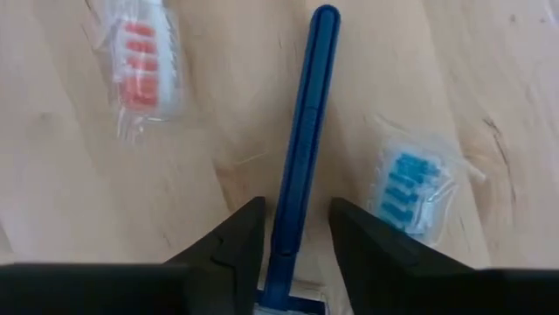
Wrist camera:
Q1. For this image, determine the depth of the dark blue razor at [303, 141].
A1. 0.09 m, roughly.

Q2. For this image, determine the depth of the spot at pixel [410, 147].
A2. 0.11 m, roughly.

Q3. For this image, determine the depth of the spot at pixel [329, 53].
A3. 0.09 m, roughly.

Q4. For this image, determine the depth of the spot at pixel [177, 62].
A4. 0.11 m, roughly.

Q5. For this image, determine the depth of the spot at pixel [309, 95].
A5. 0.09 m, roughly.

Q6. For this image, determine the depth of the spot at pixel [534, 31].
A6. 0.10 m, roughly.

